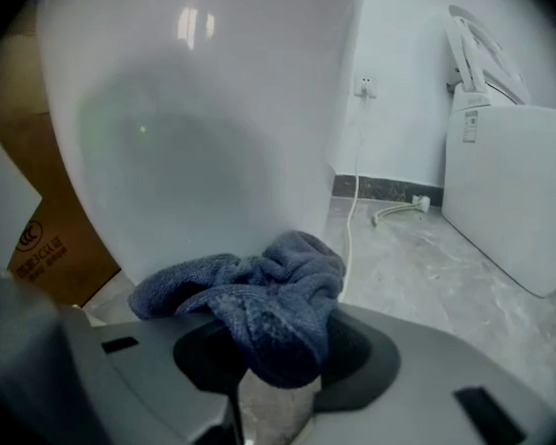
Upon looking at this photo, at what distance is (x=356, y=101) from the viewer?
1.380 feet

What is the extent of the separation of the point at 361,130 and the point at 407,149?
206 millimetres

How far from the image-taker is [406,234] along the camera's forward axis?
1.081 ft

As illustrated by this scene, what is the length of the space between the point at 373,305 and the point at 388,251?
0.15m

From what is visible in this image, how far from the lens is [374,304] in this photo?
184mm

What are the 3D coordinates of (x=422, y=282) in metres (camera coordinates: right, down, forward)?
(0.263, 0.109, 0.195)

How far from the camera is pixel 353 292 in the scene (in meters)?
0.21

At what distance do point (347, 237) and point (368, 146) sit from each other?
15.61 inches

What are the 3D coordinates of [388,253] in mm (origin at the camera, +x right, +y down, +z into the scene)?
(240, 66, 277)

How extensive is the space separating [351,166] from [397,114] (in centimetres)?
27.9

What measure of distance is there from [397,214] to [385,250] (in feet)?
0.80

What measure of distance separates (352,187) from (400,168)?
0.721 feet

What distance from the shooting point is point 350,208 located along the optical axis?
495 millimetres

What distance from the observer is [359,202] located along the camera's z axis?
54.4 centimetres

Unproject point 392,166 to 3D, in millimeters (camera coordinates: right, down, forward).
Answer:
(455, -228, 491)

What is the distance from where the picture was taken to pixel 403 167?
1.568 feet

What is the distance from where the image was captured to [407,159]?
0.46 m

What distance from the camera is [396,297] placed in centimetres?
18.5
